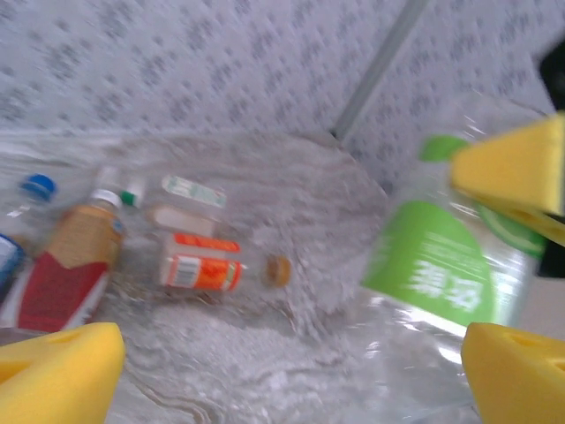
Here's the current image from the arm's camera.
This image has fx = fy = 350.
Q1. What's the camera's distance to the spot at pixel [64, 211] in centimetres? Number only.
A1. 40.4

Q2. Is the blurred green-labelled bottle at [424, 265] nearer than 26 centimeters to the camera or not? Return a boolean.
A2. true

Q3. depth from camera for the spot at pixel [23, 204]
Answer in centimetres. Number only.
A3. 38.9

Q4. How far does the camera sit from the spot at pixel [522, 183] in centimetres? Number only.
A4. 12.0

Q5. In this photo, does the spot at pixel [420, 51] lie less than 100 centimeters from the point the shot was taken from? Return a boolean.
A5. true

Q6. Which is nearer to us in this shot, the spot at pixel [6, 221] or the spot at pixel [183, 13]?
A6. spot at pixel [6, 221]

Q7. please estimate depth for the spot at pixel [238, 19]
Answer in centimetres. Number only.
A7. 52.7

